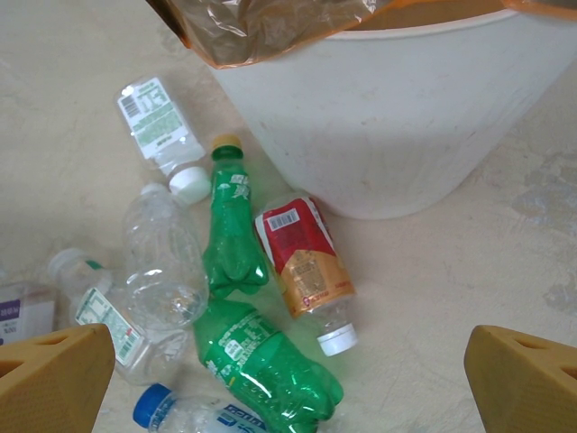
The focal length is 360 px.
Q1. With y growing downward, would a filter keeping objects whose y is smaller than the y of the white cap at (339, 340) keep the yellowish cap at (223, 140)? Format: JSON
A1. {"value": "yes"}

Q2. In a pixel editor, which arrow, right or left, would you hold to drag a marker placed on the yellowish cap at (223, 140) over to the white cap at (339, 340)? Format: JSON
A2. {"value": "right"}

